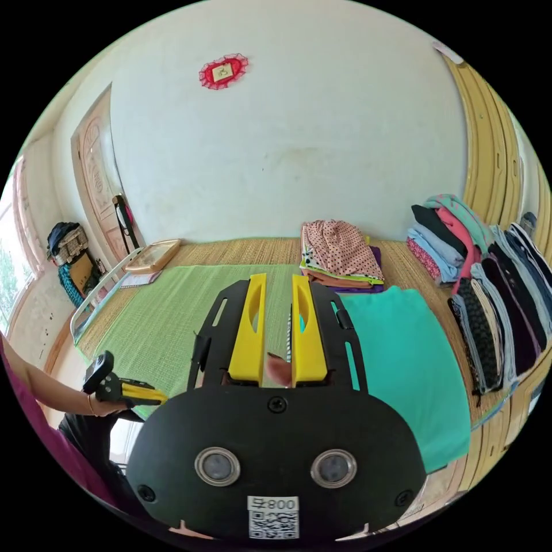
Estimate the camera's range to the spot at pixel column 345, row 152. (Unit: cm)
76 cm from the camera.
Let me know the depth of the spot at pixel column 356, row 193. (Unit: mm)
It's 925 mm away.
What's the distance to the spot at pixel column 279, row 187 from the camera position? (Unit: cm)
I'd estimate 97 cm.
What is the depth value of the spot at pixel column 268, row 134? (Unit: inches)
I'd estimate 29 in.
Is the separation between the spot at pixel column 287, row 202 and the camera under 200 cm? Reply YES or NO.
YES
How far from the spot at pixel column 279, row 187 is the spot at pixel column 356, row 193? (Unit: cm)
That's roughly 52 cm.
